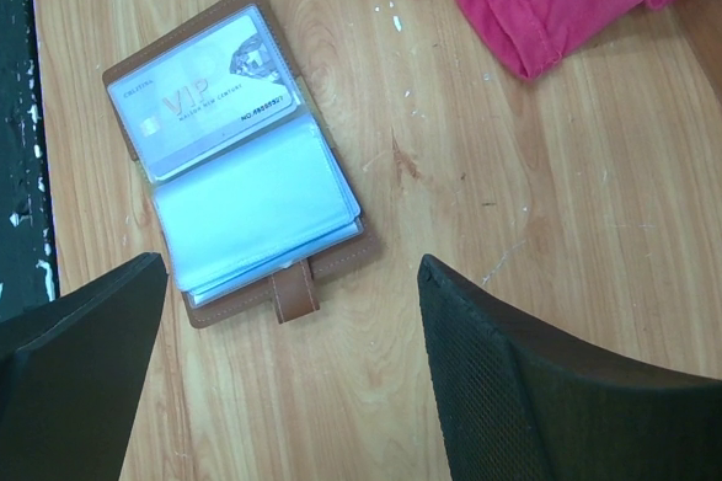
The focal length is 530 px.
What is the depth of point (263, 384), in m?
0.28
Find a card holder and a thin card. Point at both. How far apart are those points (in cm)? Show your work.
Card holder: at (279, 271), depth ~ 25.9 cm
Thin card: at (214, 90), depth ~ 28.1 cm
Offset in the image plane ~ 9.9 cm
Depth offset = 28.1 - 25.9 = 2.2 cm
Straight-line distance = sqrt(offset in the image plane**2 + depth offset**2) = sqrt(9.9**2 + 2.2**2) = 10.1 cm
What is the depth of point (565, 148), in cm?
25.9
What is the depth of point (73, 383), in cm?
9.4
